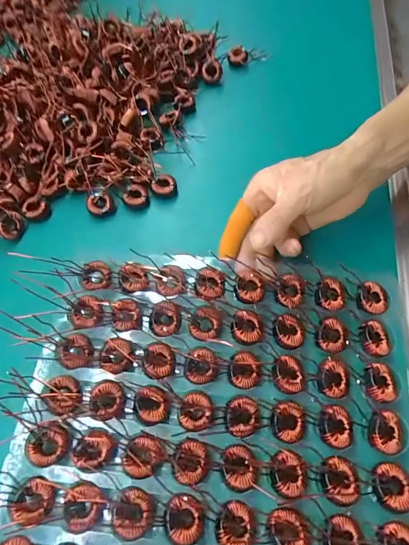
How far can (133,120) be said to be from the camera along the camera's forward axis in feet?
1.308

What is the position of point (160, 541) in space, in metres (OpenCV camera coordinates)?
(-0.028, 0.170, 0.230)

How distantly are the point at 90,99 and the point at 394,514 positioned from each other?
0.459m

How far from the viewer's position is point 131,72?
16.79 inches

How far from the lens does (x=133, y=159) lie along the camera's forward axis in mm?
383

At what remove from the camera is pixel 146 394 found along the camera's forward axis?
0.274m

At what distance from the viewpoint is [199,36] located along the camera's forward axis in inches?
19.12

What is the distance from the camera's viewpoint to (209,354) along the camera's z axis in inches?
11.29

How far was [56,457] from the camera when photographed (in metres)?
0.256

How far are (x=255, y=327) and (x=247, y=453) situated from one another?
9.1 centimetres

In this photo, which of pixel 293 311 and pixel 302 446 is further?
pixel 293 311

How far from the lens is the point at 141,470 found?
251 millimetres

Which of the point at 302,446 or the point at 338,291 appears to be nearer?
the point at 302,446

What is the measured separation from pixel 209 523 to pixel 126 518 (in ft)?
0.176

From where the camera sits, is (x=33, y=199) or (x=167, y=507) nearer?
(x=167, y=507)

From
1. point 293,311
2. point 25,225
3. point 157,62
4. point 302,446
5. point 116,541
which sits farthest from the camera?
point 157,62

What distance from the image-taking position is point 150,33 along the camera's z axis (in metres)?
0.448

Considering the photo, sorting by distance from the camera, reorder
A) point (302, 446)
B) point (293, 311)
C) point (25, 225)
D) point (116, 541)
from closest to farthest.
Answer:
1. point (116, 541)
2. point (302, 446)
3. point (293, 311)
4. point (25, 225)

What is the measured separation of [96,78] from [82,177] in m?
0.134

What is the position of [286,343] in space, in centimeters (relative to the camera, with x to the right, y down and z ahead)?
(6.4, 5.5, 28.4)

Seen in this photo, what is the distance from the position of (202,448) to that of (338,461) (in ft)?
0.305

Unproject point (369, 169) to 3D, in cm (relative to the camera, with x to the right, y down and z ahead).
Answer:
(14.0, -8.8, 31.0)
